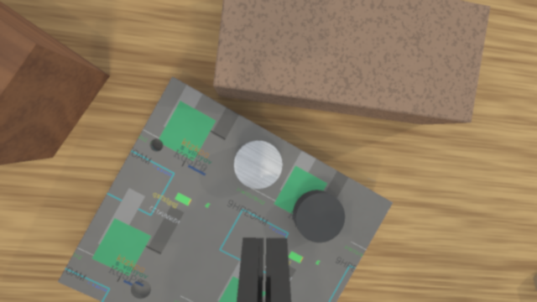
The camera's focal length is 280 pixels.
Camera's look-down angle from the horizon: 83°
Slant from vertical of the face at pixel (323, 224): 90°
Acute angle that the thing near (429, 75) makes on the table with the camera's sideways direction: 7°
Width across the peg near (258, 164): 2.6 centimeters
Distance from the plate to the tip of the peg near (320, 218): 1.0 centimeters
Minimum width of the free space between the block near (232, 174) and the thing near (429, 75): 0.5 centimeters
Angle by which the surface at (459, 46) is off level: 0°
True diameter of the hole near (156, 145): 0.7 centimeters
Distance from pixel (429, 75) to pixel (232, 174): 12.2 centimeters
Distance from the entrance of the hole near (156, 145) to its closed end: 0.6 centimeters
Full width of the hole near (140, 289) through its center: 1.1 centimeters
